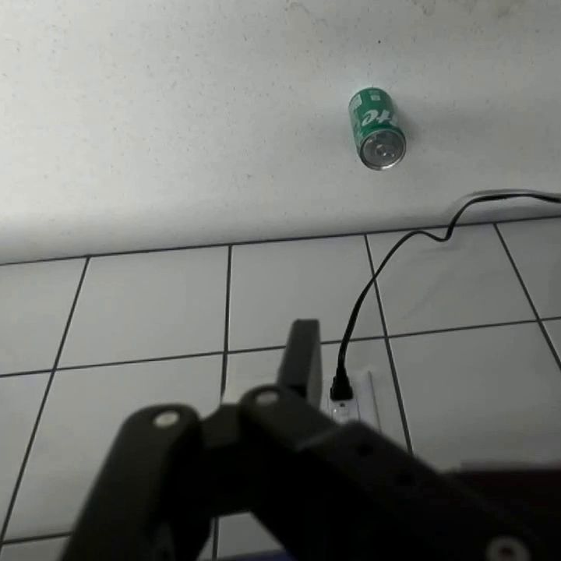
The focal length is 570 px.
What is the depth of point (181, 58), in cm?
64.4
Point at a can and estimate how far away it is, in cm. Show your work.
Location: (379, 139)
Edge pixels: (353, 136), (398, 121)
Span in pixels = sqrt((398 - 353)^2 + (136 - 121)^2) = 47 px
True span ≈ 5.4 cm
Distance = focal length * true span / span in pixels = 570 * 5.4 / 47 = 65.5 cm
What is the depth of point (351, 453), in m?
0.09
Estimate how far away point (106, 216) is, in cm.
78.3
